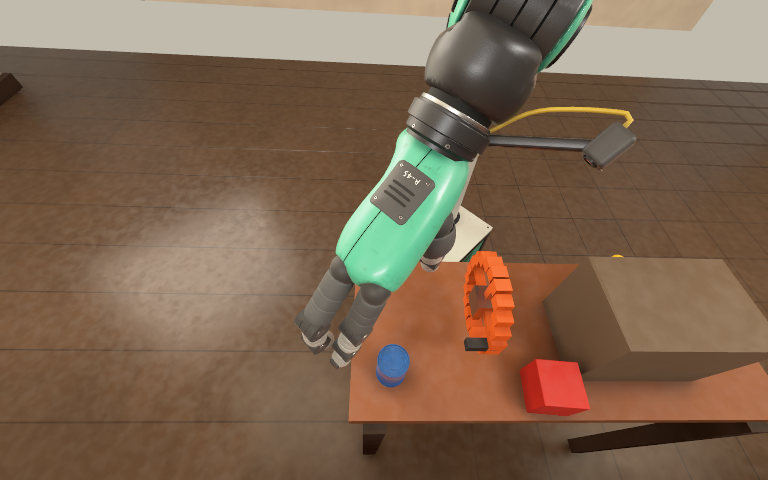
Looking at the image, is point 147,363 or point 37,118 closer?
point 147,363

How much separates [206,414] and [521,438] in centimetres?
136.9

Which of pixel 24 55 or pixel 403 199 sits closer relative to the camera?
pixel 403 199

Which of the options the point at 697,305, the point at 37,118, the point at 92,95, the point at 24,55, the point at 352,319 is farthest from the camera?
the point at 24,55

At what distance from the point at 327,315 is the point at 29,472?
186.1 cm

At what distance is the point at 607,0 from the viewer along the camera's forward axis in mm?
3981

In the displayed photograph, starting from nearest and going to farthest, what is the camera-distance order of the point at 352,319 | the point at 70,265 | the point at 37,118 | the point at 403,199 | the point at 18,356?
the point at 403,199 → the point at 352,319 → the point at 18,356 → the point at 70,265 → the point at 37,118

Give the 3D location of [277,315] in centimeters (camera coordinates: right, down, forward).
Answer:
(-55.2, 39.1, 168.1)

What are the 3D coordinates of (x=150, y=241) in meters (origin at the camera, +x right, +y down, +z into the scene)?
(-1.372, 0.009, 1.907)

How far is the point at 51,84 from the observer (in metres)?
2.80

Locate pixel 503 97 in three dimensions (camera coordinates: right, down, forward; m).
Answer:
(0.076, -0.091, 0.207)

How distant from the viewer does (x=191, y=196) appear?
2.13m

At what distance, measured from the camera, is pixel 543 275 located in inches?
36.07

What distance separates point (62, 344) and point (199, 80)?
7.910 ft

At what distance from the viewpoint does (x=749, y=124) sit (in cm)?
299.7

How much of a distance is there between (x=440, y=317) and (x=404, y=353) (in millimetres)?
180

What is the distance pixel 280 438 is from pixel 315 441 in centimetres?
14.8

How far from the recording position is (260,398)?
1.45 meters

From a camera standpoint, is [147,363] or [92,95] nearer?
[147,363]

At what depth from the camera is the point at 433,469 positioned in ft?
4.36

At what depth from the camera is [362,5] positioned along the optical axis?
4.00m

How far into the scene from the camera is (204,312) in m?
1.67

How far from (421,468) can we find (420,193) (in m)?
1.47
